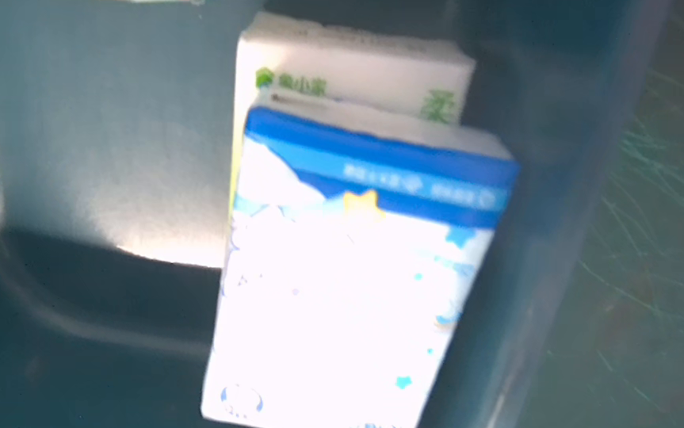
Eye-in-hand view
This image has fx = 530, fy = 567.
Note to self: check how much farther the surface at 648,341 is from the camera than the surface at 635,39. (Unit: centimetres)
Roughly 9.6 cm farther from the camera.
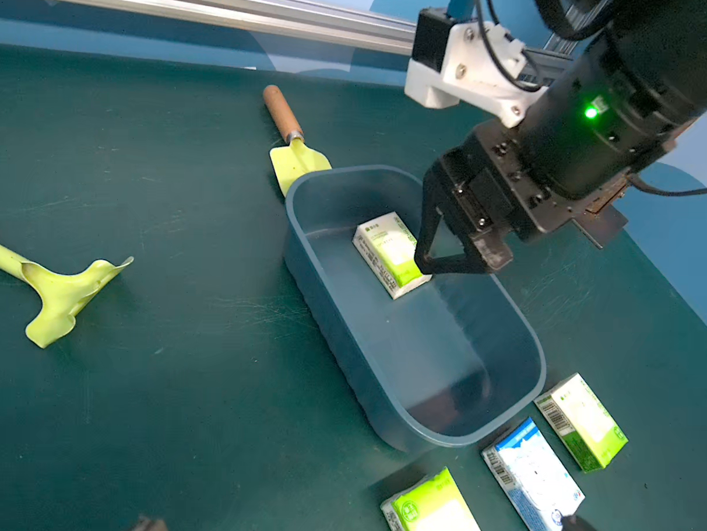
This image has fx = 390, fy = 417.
Note to self: check how much farther the surface at 345,267 is from the camera than the surface at 412,426. (Unit: centimetres)
Roughly 13.1 cm farther from the camera.
